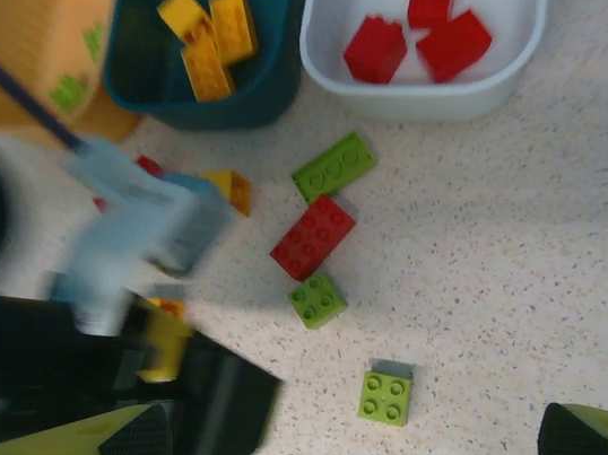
Relative to where the hand is now, is the red brick near (312,237) left or right? -> With respect to the fingers, the red brick near (312,237) is located on the left.
how much further does the gripper need to advance to be level with the red brick near (312,237)
Report lengths in cm. Round it. -> The fingertips would draw even with the red brick near (312,237) after a forward move of 24 cm.
